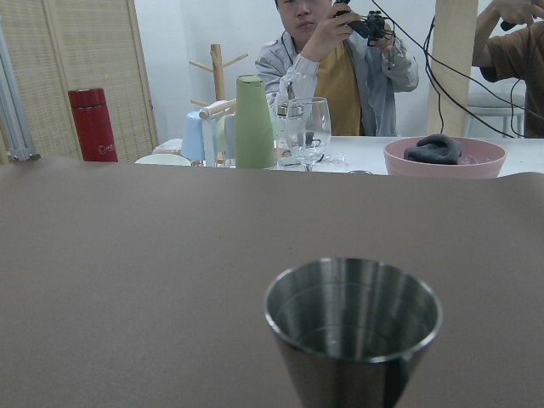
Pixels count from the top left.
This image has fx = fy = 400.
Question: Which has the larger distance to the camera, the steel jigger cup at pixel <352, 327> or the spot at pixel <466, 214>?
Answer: spot at pixel <466, 214>

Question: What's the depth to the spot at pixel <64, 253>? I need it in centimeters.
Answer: 40

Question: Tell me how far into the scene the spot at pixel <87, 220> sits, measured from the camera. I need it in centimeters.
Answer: 47

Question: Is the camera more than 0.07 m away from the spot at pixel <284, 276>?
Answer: yes

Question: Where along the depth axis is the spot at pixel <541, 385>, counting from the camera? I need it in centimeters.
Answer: 22

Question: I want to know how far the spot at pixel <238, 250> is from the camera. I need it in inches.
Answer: 15

